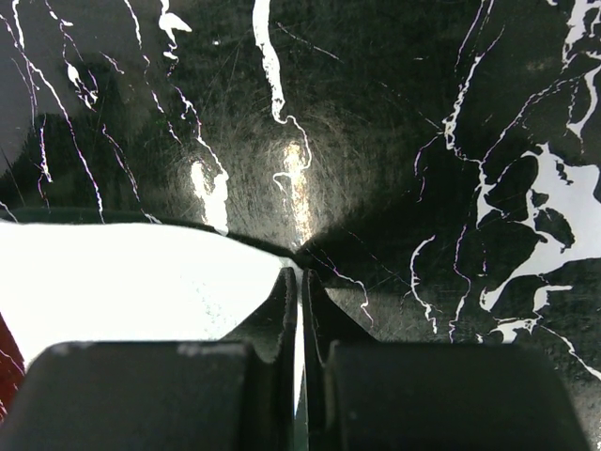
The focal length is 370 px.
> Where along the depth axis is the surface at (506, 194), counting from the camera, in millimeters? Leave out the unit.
115
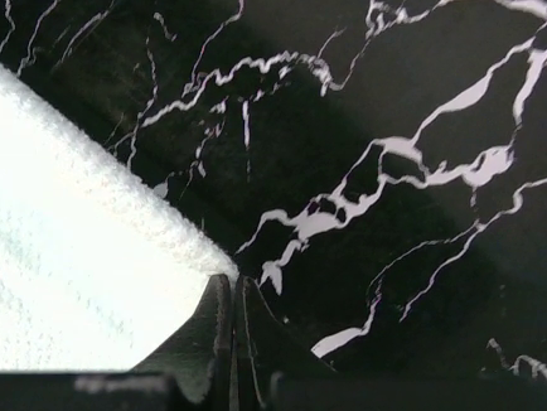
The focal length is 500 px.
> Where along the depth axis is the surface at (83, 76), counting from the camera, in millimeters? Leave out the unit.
202
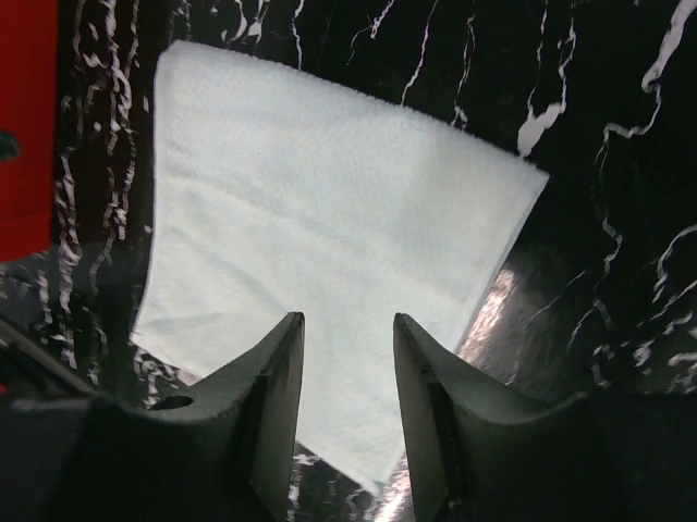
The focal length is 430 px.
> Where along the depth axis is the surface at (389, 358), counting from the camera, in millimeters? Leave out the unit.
275
